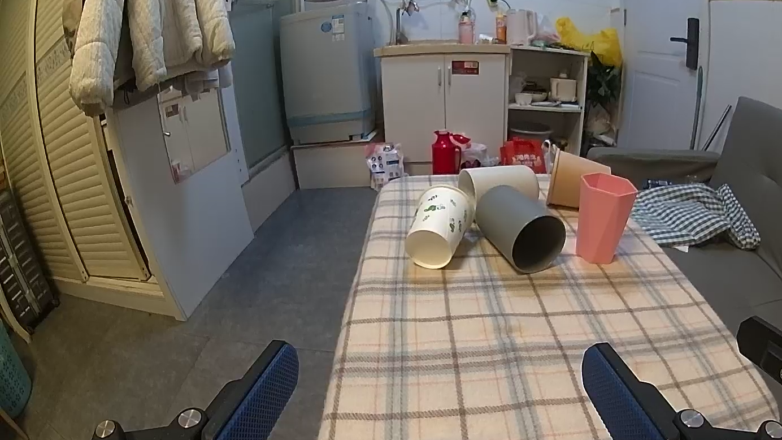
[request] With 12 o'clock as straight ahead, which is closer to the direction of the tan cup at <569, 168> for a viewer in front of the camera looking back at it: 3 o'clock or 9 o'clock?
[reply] 9 o'clock.
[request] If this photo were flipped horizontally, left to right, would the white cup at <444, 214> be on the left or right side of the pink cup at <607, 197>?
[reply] Right.
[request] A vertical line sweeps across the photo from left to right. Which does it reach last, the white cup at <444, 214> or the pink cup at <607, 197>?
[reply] The pink cup.
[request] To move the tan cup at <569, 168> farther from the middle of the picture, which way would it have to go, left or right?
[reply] Right.
